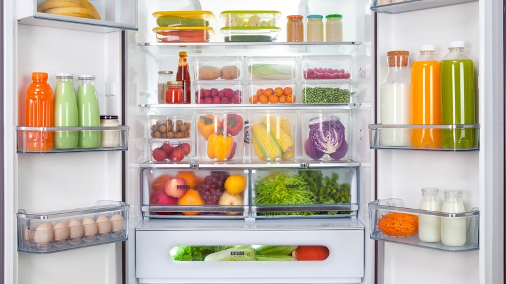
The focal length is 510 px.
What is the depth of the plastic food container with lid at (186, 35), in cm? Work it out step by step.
Edges: (153, 32), (212, 32)
Physical size ≈ 31.2 cm
Apparent size = 212 - 153 = 59 px
Depth = focal length * physical size / apparent size = 510 * 31.2 / 59 = 269.7 cm
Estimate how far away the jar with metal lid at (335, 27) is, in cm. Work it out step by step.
Edges: (334, 14), (334, 42)
Physical size ≈ 14.8 cm
Apparent size = 42 - 14 = 28 px
Depth = focal length * physical size / apparent size = 510 * 14.8 / 28 = 269.6 cm
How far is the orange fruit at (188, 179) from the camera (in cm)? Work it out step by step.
Edges: (178, 171), (196, 186)
Physical size ≈ 12.5 cm
Apparent size = sqrt((196 - 178)^2 + (186 - 171)^2) = 23 px
Depth = focal length * physical size / apparent size = 510 * 12.5 / 23 = 277.2 cm
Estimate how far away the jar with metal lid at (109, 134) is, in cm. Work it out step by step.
Edges: (109, 115), (110, 147)
Physical size ≈ 14.5 cm
Apparent size = sqrt((110 - 109)^2 + (147 - 115)^2) = 32 px
Depth = focal length * physical size / apparent size = 510 * 14.5 / 32 = 231.1 cm
